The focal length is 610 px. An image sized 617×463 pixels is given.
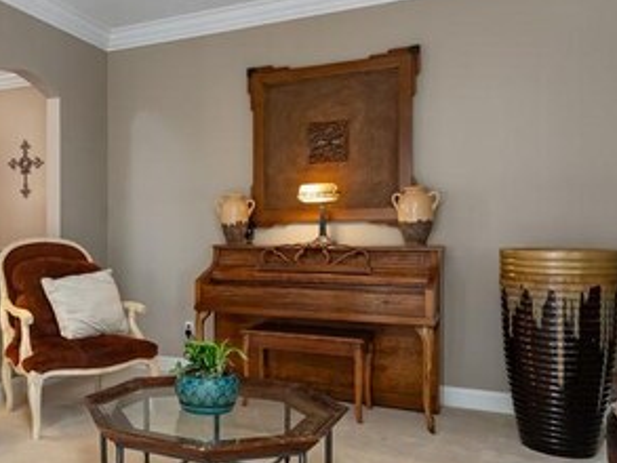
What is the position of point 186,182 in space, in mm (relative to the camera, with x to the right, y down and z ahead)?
(-945, -378, 4594)

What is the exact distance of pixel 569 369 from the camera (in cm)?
324

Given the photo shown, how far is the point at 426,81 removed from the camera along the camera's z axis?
13.7 feet

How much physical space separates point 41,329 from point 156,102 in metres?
2.15

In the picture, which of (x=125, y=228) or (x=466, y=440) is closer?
(x=466, y=440)

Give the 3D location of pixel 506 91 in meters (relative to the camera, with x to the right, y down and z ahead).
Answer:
(1.13, -0.84, 4.05)

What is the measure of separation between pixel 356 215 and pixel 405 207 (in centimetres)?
33

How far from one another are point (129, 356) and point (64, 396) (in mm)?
795

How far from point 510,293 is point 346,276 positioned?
853mm

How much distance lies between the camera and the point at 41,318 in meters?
3.27

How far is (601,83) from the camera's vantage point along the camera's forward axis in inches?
154

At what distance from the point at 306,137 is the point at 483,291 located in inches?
58.2

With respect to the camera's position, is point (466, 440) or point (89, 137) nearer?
point (466, 440)

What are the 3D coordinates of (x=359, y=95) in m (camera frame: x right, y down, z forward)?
(0.30, -0.90, 4.24)

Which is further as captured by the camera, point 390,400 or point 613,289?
point 390,400

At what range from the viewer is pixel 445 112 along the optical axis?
4145 millimetres

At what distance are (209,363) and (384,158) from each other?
2.31m

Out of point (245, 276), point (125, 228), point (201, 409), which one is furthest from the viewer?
point (125, 228)

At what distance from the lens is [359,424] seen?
3.56m

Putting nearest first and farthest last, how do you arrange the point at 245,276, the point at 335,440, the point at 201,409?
1. the point at 201,409
2. the point at 335,440
3. the point at 245,276

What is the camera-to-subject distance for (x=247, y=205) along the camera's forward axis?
4252mm

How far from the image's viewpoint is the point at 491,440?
11.4 ft

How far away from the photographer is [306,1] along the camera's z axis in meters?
4.30
